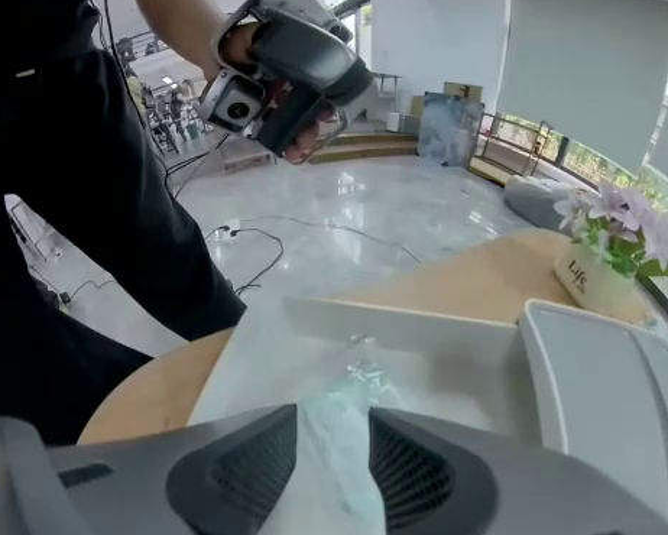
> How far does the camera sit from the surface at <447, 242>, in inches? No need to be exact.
47
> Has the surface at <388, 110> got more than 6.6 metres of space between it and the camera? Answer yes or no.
no
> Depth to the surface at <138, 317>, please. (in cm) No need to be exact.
91
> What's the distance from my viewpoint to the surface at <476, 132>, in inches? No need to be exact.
88
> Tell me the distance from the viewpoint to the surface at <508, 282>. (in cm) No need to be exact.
29
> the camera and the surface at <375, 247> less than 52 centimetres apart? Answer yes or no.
no
